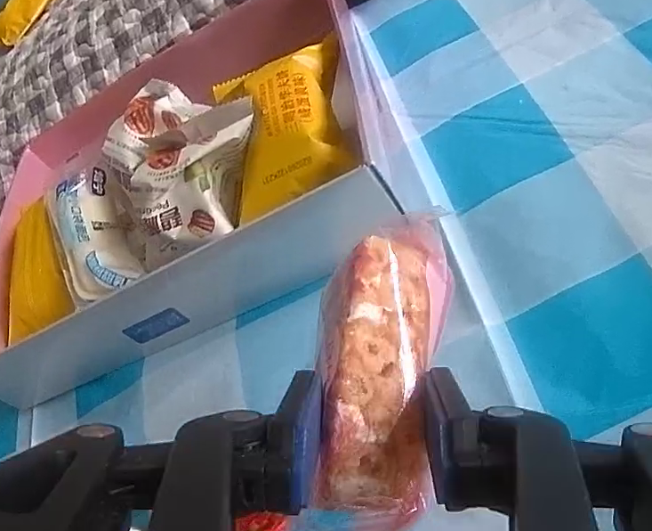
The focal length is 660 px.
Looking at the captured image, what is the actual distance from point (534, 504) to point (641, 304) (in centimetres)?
15.7

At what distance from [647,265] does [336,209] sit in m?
0.12

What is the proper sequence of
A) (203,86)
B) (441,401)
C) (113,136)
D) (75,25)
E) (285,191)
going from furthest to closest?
(75,25) > (203,86) > (113,136) > (285,191) > (441,401)

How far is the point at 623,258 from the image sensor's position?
218mm

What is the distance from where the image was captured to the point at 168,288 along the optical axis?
0.915 ft

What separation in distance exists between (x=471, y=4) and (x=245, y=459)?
0.32 metres

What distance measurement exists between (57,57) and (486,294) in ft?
1.33

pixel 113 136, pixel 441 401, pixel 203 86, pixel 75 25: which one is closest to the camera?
pixel 441 401

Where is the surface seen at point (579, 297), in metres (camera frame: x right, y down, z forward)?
(0.088, 0.012, 0.219)

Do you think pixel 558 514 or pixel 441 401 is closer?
pixel 558 514

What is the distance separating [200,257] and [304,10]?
19.5 centimetres

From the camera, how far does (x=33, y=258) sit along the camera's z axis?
349 millimetres

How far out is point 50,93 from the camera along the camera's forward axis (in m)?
0.47

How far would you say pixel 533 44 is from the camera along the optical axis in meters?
0.30

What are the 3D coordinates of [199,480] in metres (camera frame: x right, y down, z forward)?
(-0.016, 0.027, 0.078)

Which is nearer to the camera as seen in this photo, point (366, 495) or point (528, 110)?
point (366, 495)

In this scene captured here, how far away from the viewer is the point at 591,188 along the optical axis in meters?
0.24

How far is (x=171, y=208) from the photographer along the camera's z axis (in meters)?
0.29

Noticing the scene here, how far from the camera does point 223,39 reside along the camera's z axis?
397 mm

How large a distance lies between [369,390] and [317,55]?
22.5 centimetres

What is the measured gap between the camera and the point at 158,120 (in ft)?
1.11

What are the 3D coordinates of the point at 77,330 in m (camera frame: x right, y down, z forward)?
(-0.117, 0.031, 0.296)

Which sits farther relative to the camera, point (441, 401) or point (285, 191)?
point (285, 191)
